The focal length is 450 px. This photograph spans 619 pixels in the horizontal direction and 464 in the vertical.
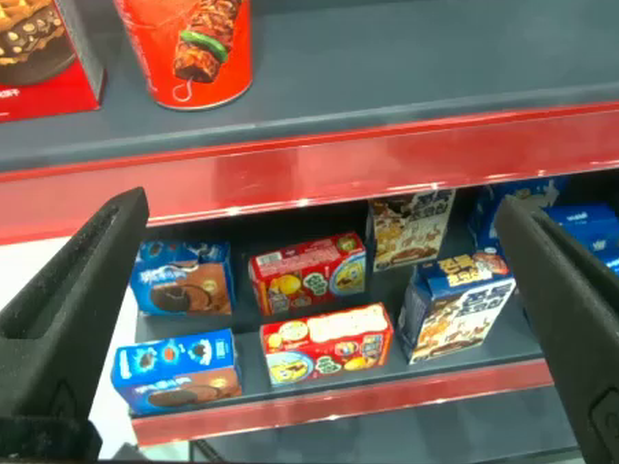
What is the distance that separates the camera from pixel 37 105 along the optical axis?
292 millimetres

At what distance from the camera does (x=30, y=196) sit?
0.271 meters

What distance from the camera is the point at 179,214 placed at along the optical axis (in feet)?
0.949

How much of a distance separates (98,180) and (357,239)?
0.418 m

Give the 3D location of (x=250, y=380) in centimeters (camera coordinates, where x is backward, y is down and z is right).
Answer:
(-58.7, 19.5, -7.7)

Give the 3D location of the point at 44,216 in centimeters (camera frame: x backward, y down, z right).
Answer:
(-27.7, -1.0, -16.8)

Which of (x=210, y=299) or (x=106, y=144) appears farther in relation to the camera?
(x=210, y=299)

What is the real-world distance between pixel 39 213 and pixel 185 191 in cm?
9.4

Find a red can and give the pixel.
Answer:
[183,39]

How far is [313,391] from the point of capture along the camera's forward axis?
0.585m

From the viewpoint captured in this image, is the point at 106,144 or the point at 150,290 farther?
the point at 150,290

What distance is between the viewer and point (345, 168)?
0.291m

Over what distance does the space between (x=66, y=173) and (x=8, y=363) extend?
9.04 inches

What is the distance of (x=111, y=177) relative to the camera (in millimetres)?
274

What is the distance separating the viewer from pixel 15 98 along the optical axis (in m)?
0.284

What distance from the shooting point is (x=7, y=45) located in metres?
0.260

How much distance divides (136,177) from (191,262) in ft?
1.128
